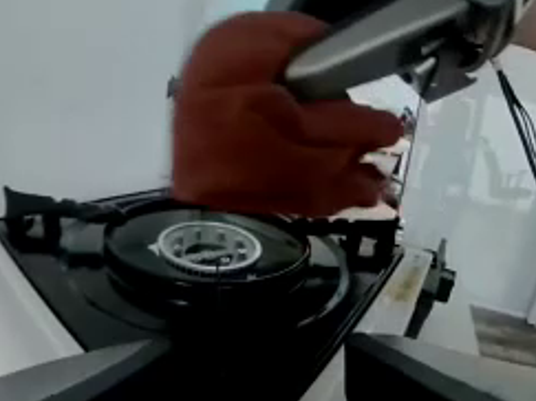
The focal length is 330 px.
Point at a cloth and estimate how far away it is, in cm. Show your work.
Position in the image: (250, 148)
Edge pixels: (287, 14), (287, 214)
Size in pixels = 214 - 14 = 200 px
Real size ≈ 9.4 cm
Distance from the camera = focal length * real size / size in pixels = 330 * 9.4 / 200 = 15.5 cm
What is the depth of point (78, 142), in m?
0.97
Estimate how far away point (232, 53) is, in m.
0.14
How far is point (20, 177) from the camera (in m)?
0.82
